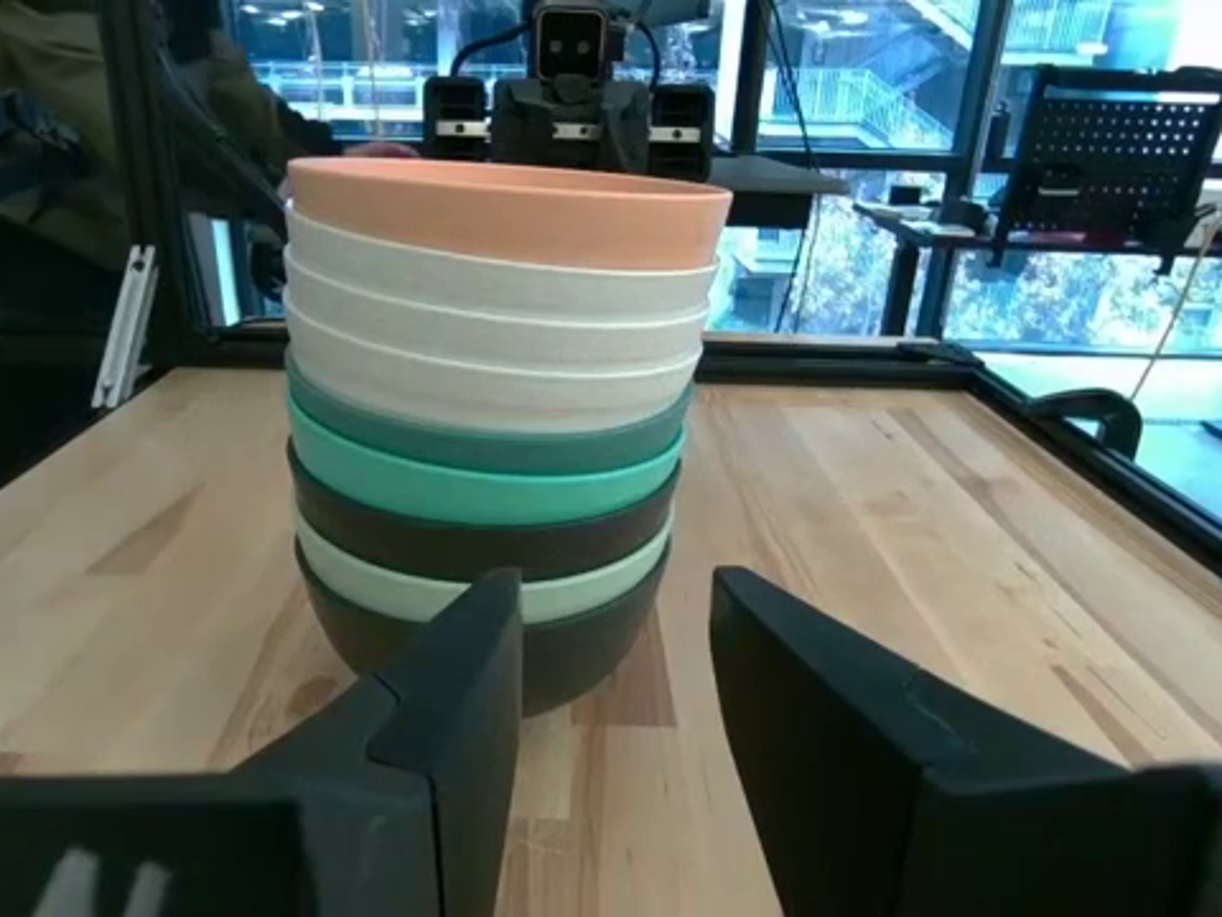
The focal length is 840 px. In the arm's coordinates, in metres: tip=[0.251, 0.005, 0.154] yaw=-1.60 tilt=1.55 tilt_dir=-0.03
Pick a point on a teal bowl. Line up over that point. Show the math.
Teal bowl: at (426, 492)
Where the gripper would land: below the picture
Error right in the picture ~ -0.045 m
Error up in the picture ~ 0.138 m
Picture right, in the arm's axes = (cos(yaw), sin(yaw)) = (cos(-1.60), sin(-1.60)) = (-0.029, -1.000)
Picture up, in the arm's axes = (-sin(yaw), cos(yaw)) = (1.000, -0.029)
Move = error right * picture right + error up * picture up = -0.045 * (-0.029, -1.000) + 0.138 * (1.000, -0.029) = (0.139, 0.041) m
Goal = tip + move = (0.251, 0.005) + (0.139, 0.041) = (0.390, 0.046) m
Distance to move = sqrt(0.139**2 + 0.041**2) = 0.145 m
Lined up already (within 0.02 m)? 0.145 >= 0.02, so no
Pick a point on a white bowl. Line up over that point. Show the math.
White bowl: at (421, 276)
Where the gripper would land: below the picture
Error right in the picture ~ -0.046 m
Error up in the picture ~ 0.137 m
Picture right, in the arm's axes = (cos(yaw), sin(yaw)) = (cos(-1.60), sin(-1.60)) = (-0.029, -1.000)
Picture up, in the arm's axes = (-sin(yaw), cos(yaw)) = (1.000, -0.029)
Move = error right * picture right + error up * picture up = -0.046 * (-0.029, -1.000) + 0.137 * (1.000, -0.029) = (0.138, 0.042) m
Goal = tip + move = (0.251, 0.005) + (0.138, 0.042) = (0.389, 0.047) m
Distance to move = sqrt(0.138**2 + 0.042**2) = 0.144 m
Lined up already (within 0.02 m)? 0.144 >= 0.02, so no
